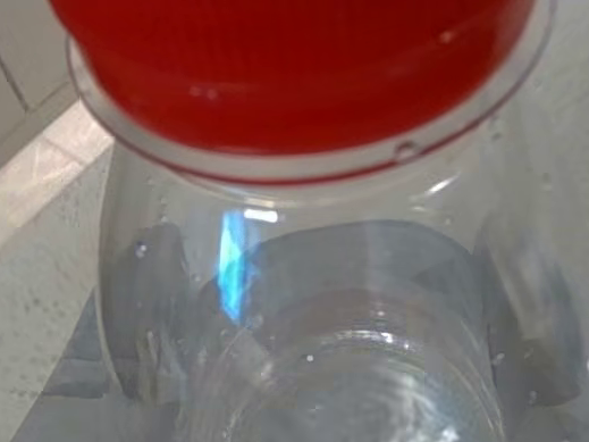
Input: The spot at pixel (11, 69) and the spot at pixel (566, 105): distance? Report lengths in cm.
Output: approx. 125.9 cm
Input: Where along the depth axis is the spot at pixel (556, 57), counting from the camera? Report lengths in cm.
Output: approx. 35.0 cm
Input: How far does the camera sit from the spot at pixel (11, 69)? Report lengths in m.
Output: approx. 1.386 m
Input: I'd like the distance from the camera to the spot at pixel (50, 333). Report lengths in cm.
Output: approx. 29.4 cm
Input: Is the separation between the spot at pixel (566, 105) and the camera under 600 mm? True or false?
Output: true
